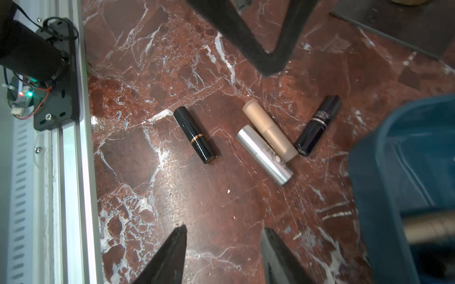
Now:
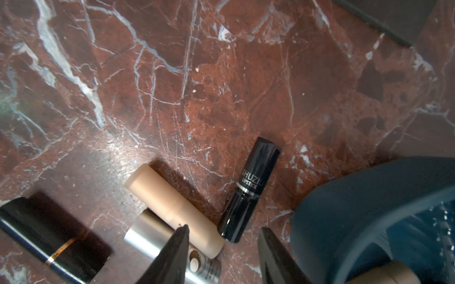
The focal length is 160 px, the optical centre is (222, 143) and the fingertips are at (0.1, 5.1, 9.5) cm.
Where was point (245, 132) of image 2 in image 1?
[315, 96]
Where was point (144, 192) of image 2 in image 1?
[254, 111]
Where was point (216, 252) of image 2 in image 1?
[290, 158]
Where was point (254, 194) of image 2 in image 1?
[323, 123]
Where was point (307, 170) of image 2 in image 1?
[361, 126]
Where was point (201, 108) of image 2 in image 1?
[289, 80]
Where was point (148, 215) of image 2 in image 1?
[250, 128]
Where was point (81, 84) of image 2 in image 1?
[227, 63]
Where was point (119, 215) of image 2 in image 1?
[229, 131]
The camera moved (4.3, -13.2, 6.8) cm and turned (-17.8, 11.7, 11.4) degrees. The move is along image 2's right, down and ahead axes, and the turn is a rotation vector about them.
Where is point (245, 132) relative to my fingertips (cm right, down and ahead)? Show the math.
Same point in image 1: (315, 96)
Lens distortion: small
With the camera's turn undone = (315, 96) rotated by (17.8, -11.7, -11.4) degrees = (270, 26)
Shift in y = 26 − 132 = -106 px
Pixels from centre = 26 − 143 = -117 px
Depth = (focal length × move down − pixels from centre × move ahead) / shift = (160 × (-13.2) − (-117) × 6.8) / (-106) = (-2112 − (-795.6)) / (-106) = -1316.4 / (-106) = 12.4 cm
Right of the camera = (x − centre x) × depth / focal length = (245 − 222) × 12.4 / 160 = 1.8 cm
Down from the camera = (y − centre y) × depth / focal length = (132 − 143) × 12.4 / 160 = -0.9 cm
Offset = (right, down, depth) − fingertips = (1.8, -0.9, 12.4) − (0.1, 5.1, 9.5) = (1.7, -6.0, 2.9) cm
Between the fingers? no
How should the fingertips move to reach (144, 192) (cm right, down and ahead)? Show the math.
Same point in image 1: (254, 111)
Lens distortion: small
With the camera's turn undone = (254, 111) rotated by (17.8, -11.7, -11.4) degrees = (210, 52)
Shift in y = 52 − 192 = -140 px
Pixels from centre = 52 − 143 = -91 px
Depth = (focal length × move down − pixels from centre × move ahead) / shift = (160 × (-13.2) − (-91) × 6.8) / (-140) = (-2112 − (-618.8)) / (-140) = -1493.2 / (-140) = 10.7 cm
Right of the camera ≈ -5.2 cm
Down from the camera ≈ 3.0 cm
Offset = (right, down, depth) − fingertips = (-5.2, 3.0, 10.7) − (0.1, 5.1, 9.5) = (-5.3, -2.1, 1.2) cm
Between the fingers? no
